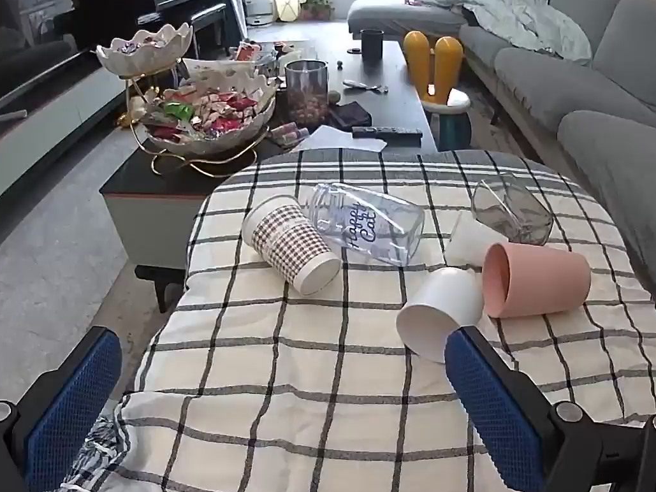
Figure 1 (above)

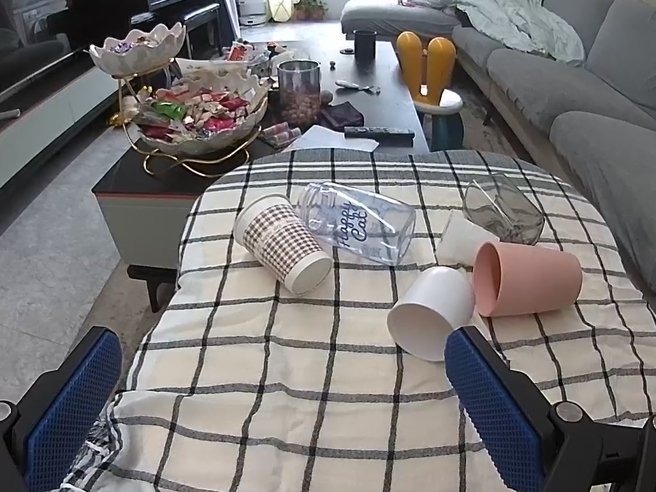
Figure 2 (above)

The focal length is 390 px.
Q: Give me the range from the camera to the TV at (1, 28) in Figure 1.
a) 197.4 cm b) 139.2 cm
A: b
